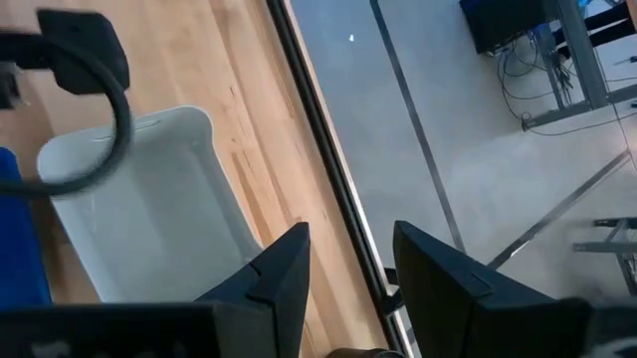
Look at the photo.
Q1. Which sits in front relative to the camera, pixel (129, 279) or pixel (234, 165)?
A. pixel (129, 279) B. pixel (234, 165)
A1. A.

Q2. Which sits in front relative to the camera, pixel (447, 37) or pixel (564, 184)?
A. pixel (447, 37) B. pixel (564, 184)
A2. A.

Q3. Which sits in front relative to the camera, pixel (517, 19) or pixel (27, 174)?
A. pixel (27, 174) B. pixel (517, 19)
A3. A.

Q4. Range to pixel (532, 166)?
A. 5.53 m B. 2.94 m
A4. B.

Q5. What is the distance between pixel (234, 165) and pixel (27, 174), measured point to point?
A. 0.15 m B. 0.10 m C. 0.22 m
A5. C.

